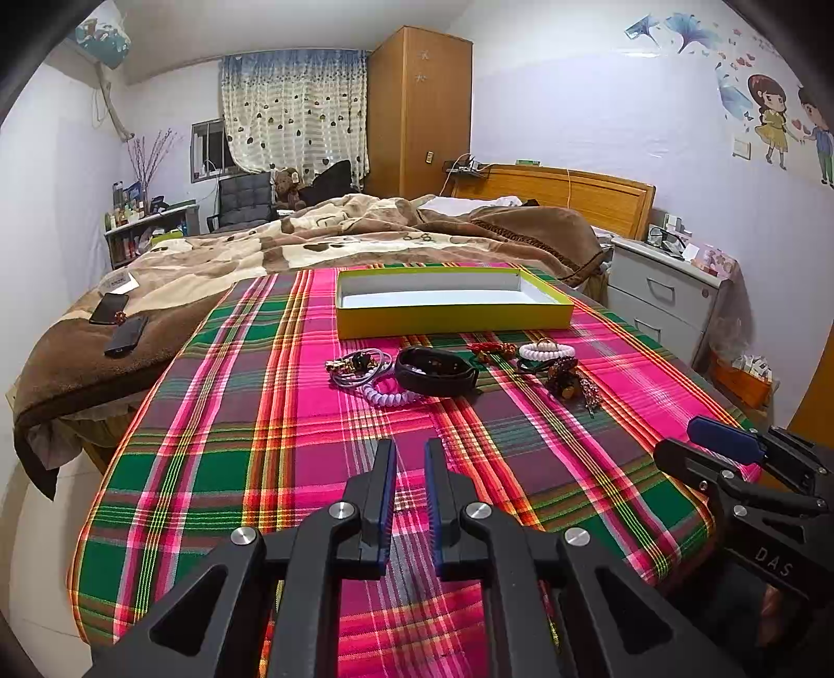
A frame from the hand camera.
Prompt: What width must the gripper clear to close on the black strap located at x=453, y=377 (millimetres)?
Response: 64 millimetres

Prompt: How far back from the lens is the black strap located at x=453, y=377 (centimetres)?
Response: 23.9 centimetres

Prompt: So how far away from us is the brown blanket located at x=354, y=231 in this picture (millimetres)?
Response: 1178 millimetres

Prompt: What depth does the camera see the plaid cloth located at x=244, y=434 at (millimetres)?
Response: 200 millimetres

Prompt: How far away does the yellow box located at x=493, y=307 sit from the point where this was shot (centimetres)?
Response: 33.4 centimetres

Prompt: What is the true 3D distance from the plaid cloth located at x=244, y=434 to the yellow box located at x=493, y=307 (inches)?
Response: 10.6 inches

